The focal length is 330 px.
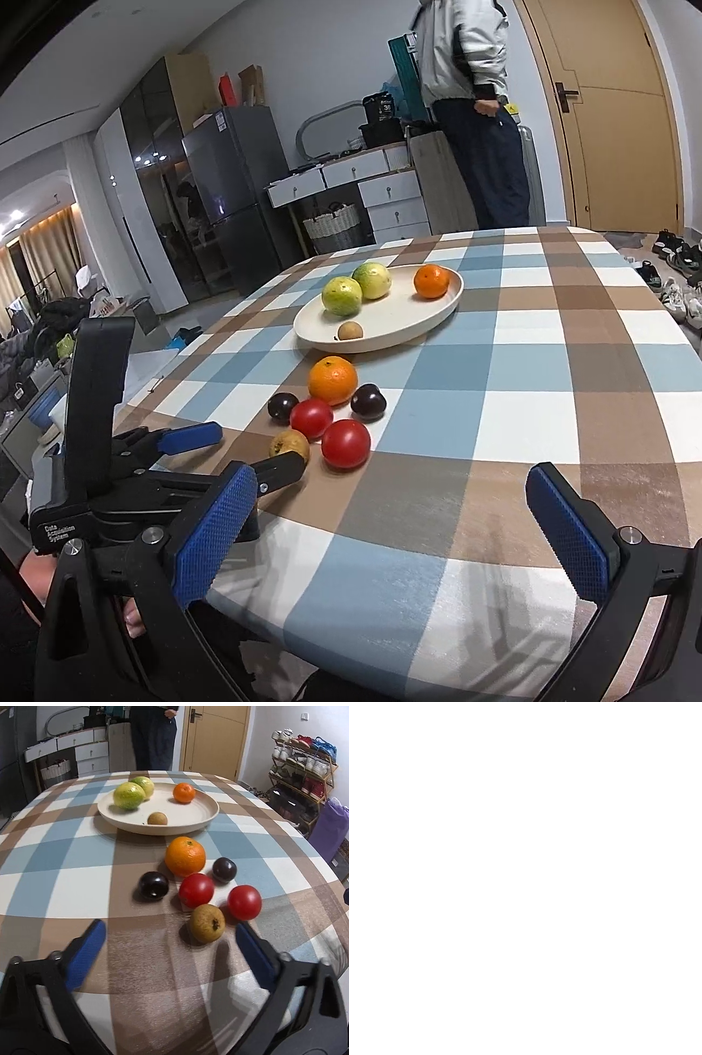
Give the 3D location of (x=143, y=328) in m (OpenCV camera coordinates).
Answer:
(-1.258, -0.157, 1.707)

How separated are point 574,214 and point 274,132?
225.7cm

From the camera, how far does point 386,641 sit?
0.344ft

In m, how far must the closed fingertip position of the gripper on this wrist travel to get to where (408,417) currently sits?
0.11

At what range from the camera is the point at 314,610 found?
12.8cm

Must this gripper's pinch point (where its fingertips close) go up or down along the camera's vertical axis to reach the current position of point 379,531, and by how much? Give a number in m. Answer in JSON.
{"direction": "down", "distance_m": 0.052}

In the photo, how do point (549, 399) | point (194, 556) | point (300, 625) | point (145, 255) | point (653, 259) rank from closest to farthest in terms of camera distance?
point (194, 556) → point (300, 625) → point (549, 399) → point (653, 259) → point (145, 255)

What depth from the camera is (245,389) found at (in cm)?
34.3

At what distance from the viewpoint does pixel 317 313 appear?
0.42 m

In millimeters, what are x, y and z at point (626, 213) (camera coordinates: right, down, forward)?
(1793, -985, 1502)

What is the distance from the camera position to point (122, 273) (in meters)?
2.95

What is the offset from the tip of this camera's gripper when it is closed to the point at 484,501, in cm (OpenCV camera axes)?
(5.3, 3.5, 2.8)

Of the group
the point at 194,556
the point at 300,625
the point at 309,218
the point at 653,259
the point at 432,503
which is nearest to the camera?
the point at 194,556

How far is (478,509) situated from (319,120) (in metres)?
2.57

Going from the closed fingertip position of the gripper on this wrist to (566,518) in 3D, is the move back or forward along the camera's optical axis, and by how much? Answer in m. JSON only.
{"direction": "back", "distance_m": 0.057}

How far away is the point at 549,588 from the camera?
0.322ft

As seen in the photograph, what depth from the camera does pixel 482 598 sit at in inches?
4.26

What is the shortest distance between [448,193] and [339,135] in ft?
3.33

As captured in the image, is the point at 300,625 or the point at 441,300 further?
the point at 441,300

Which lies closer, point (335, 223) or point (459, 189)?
point (459, 189)

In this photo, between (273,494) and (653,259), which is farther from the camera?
(653,259)

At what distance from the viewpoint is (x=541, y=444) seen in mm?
169

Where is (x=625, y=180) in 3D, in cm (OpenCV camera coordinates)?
(171.9, -118.1, 139.1)

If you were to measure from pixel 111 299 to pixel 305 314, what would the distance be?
60.15 inches

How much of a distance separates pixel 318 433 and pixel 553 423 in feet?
0.53

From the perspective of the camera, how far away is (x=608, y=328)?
23.5cm

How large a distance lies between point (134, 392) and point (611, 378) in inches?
38.58
